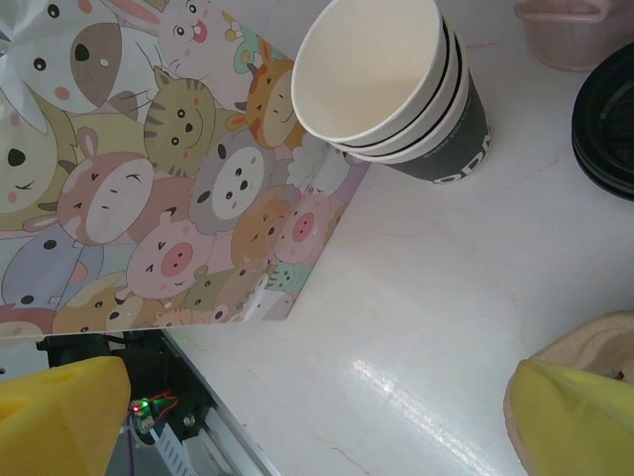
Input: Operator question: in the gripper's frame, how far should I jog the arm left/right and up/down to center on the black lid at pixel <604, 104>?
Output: To line the gripper up with the black lid at pixel <604, 104> in its own frame, it should move 0.17 meters to the right and 0.04 meters up.
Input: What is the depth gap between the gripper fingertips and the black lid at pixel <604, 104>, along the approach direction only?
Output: Moving straight along its axis, the tool tip reaches the level of the black lid at pixel <604, 104> after 0.17 meters.
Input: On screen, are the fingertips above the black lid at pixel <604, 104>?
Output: No.
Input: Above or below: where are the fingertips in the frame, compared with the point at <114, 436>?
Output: In the frame, the fingertips are above the point at <114, 436>.
